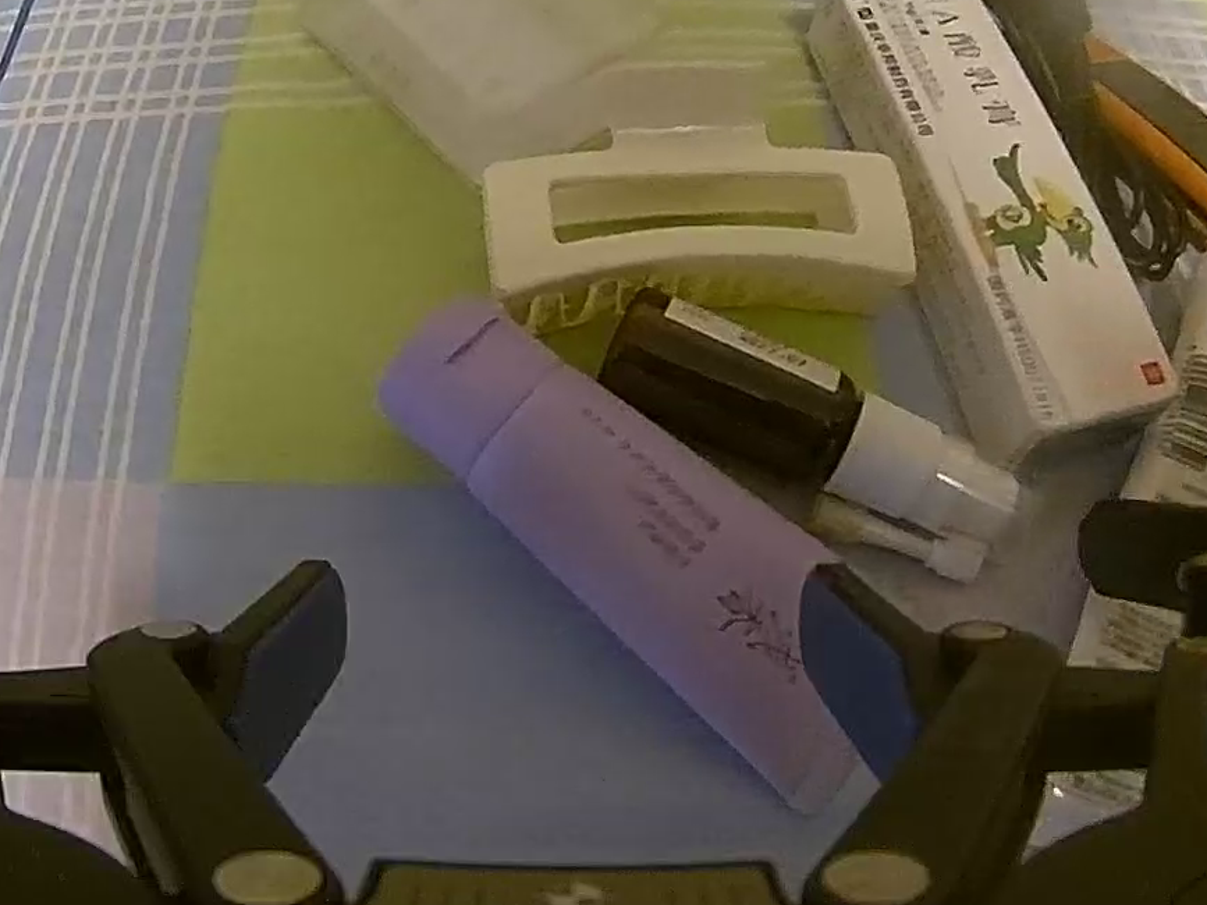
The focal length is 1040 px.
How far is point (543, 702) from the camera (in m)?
0.181
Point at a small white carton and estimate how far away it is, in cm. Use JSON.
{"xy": [1037, 315], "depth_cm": 19.4}
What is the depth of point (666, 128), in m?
0.210
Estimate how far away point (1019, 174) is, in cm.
21.0
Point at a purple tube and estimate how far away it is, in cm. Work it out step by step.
Position in the image: (659, 540)
Endpoints: (584, 605), (715, 469)
Size in the image = sqrt((715 - 584)**2 + (605 - 469)**2) = 189 px
Physical size ~ 3.3 cm
Depth = focal length * physical size / size in the image = 1040 * 3.3 / 189 = 18.2 cm
